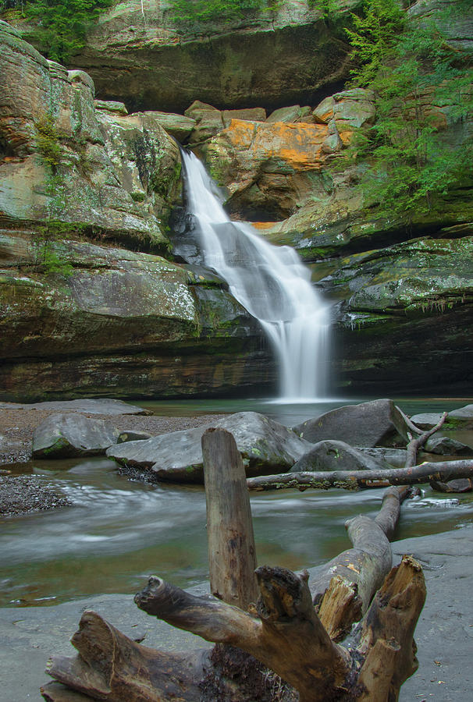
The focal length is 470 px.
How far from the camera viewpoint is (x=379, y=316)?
43.3 feet

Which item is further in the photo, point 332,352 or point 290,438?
point 332,352

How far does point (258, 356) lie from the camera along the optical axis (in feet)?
46.6

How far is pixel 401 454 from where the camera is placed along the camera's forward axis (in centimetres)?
580

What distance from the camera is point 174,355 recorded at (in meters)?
13.6

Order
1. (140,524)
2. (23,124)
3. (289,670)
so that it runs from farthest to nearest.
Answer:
(23,124), (140,524), (289,670)

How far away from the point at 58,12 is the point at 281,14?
9165 mm

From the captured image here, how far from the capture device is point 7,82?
1242 cm

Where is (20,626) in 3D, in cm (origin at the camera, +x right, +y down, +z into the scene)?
(-89, 114, 195)

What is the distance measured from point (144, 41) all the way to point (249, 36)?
4.44 meters

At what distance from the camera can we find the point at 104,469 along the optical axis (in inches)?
221

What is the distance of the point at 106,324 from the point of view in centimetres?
1205

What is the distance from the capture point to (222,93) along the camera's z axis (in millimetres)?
22547

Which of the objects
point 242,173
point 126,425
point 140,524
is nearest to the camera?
point 140,524

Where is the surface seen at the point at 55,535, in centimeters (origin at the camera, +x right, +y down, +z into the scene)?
(-137, 140, 357)

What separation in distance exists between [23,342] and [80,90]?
798 cm

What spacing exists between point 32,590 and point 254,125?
2128 cm

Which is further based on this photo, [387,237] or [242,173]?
[242,173]

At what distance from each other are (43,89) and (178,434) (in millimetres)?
12185

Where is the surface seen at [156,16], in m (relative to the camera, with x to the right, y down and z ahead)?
(-3.41, -14.25, 20.14)

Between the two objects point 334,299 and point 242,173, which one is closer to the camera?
point 334,299

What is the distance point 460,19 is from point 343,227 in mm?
9432

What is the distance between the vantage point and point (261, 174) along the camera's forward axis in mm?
19984
